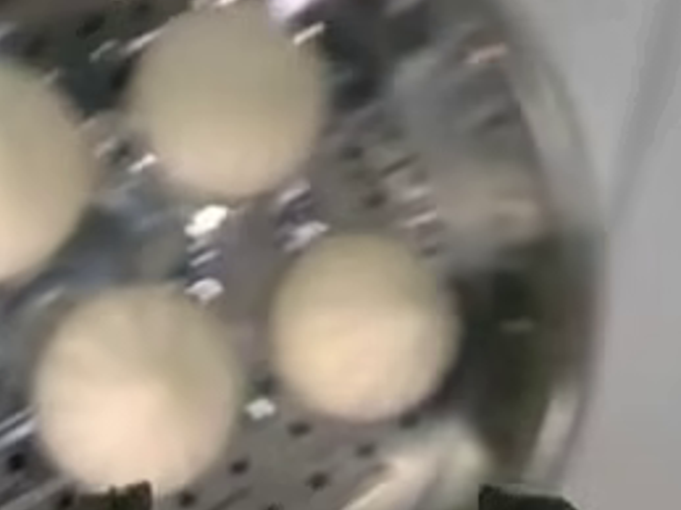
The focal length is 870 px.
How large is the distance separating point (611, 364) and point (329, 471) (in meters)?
0.260

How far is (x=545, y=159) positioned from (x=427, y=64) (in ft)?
0.231

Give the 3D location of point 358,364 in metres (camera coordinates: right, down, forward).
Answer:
(0.006, 0.042, 0.330)

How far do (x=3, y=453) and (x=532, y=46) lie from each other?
0.823 feet

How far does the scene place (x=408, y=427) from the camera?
1.220 feet

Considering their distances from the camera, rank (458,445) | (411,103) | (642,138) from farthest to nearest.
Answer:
(642,138) > (411,103) > (458,445)

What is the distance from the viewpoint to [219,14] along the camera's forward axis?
1.116 feet

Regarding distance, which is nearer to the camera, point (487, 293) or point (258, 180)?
point (258, 180)

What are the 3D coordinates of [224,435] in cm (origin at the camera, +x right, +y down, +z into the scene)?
(-4.2, 6.5, 31.1)

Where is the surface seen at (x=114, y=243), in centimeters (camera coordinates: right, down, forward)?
(-8.8, -0.4, 33.4)

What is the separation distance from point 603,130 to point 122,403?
0.456m

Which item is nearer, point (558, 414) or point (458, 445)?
point (558, 414)

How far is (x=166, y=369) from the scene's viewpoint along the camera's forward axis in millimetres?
292

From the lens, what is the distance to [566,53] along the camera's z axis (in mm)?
635

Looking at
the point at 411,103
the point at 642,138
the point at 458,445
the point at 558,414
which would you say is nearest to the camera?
the point at 558,414

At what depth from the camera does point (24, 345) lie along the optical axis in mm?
311

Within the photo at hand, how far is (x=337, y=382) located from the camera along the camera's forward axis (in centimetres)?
33.3

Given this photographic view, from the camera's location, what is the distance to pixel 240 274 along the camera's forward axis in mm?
355

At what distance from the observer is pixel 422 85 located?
396mm

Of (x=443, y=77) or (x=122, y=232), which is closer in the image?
(x=122, y=232)

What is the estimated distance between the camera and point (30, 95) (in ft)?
0.979

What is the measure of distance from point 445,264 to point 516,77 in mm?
87

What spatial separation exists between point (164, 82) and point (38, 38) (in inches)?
2.15
